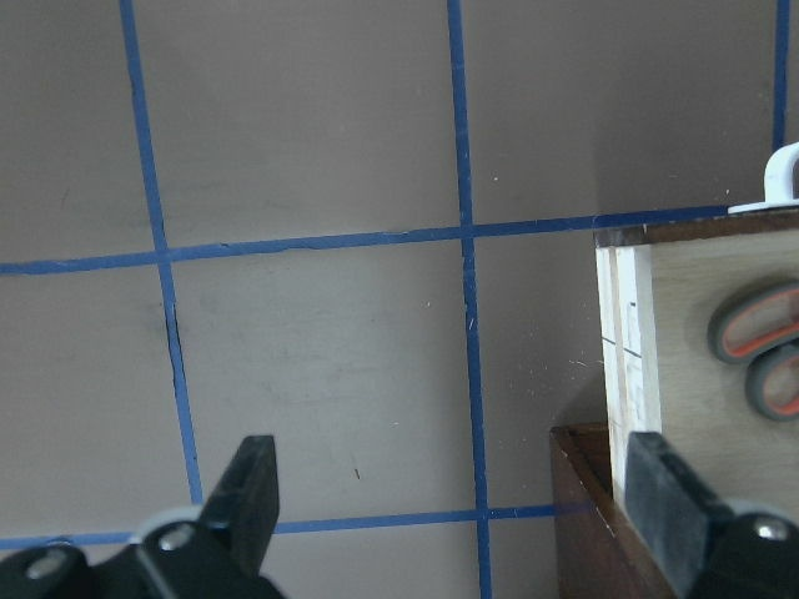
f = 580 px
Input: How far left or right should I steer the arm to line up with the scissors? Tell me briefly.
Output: For the scissors: 18.4 cm to the right.
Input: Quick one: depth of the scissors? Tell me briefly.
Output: Approximately 33.8 cm.
